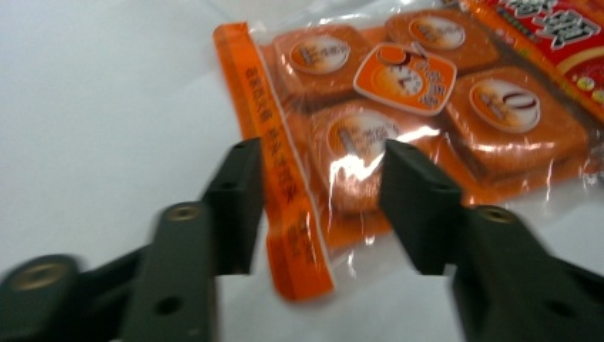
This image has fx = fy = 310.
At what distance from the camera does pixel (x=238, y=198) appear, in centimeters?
approximately 7.9 centimeters

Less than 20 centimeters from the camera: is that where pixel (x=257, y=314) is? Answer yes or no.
yes

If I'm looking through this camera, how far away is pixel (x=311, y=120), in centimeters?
approximately 16.2 centimeters

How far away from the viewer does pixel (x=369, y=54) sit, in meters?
approximately 0.181 meters

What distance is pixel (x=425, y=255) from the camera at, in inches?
approximately 3.3 inches

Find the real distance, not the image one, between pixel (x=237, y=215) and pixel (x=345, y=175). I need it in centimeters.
approximately 7.5 centimeters

